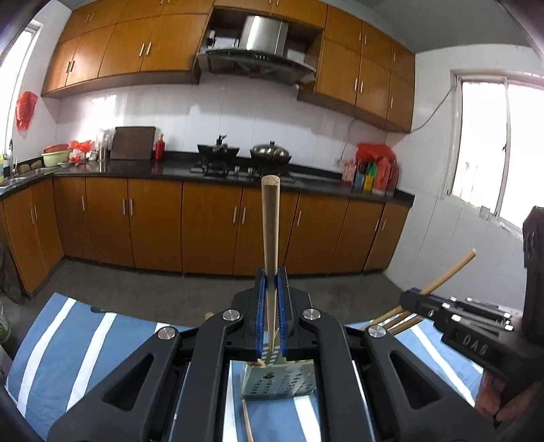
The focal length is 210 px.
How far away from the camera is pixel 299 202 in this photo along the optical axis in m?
1.401

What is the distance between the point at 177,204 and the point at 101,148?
1029mm

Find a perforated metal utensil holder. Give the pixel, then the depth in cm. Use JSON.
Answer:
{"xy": [277, 383], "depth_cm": 23.0}

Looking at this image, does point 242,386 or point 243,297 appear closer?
point 243,297

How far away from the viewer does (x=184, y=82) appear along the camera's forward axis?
133.6 centimetres

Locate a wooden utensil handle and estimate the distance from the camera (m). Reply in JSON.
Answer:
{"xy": [270, 217], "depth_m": 0.092}

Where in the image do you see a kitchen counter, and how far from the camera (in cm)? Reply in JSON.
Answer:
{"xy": [169, 170], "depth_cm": 123.2}

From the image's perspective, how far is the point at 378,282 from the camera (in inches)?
69.94

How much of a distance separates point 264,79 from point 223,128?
1.849ft

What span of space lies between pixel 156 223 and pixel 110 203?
1.207ft

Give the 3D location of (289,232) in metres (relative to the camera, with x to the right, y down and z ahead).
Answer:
(0.126, 0.082, 1.471)

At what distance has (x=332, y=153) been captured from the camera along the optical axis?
6.249ft

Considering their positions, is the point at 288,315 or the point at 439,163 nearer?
the point at 288,315

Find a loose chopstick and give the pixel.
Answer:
(247, 422)

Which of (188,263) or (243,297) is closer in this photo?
(243,297)

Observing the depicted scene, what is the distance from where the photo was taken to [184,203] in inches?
47.98

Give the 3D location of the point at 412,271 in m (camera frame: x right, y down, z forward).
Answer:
(1.297, 0.466, 1.569)

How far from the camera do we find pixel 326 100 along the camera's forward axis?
1462 mm

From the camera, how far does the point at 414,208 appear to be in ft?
5.312

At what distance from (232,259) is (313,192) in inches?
28.74

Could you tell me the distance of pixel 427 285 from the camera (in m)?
1.387
